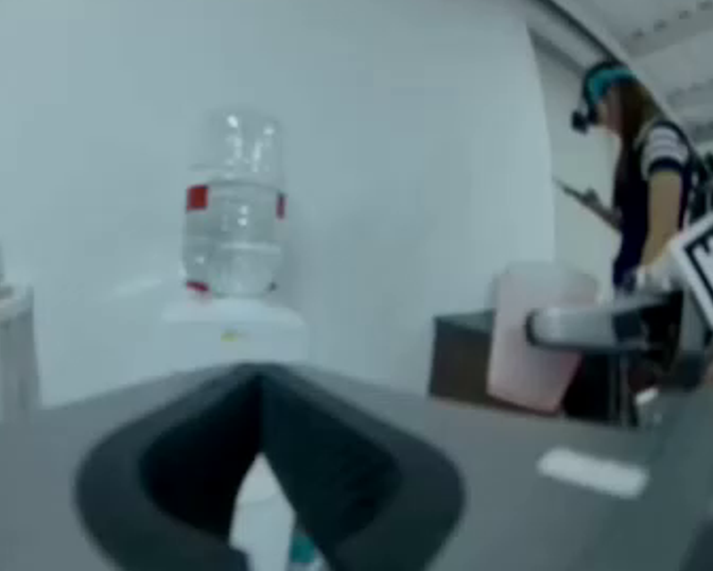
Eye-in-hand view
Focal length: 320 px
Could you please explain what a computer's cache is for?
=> A cache keeps frequently used data close at hand so the computer can get to it more quickly.
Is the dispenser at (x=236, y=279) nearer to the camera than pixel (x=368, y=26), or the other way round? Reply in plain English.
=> Going with the dispenser at (x=236, y=279).
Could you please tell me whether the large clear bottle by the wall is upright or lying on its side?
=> The large clear bottle is upright.
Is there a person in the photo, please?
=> Yes, there is.
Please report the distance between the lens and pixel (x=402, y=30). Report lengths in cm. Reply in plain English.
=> The camera is 119 centimetres from pixel (x=402, y=30).
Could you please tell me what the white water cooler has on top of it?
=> A large clear water bottle is on top of the white water cooler.
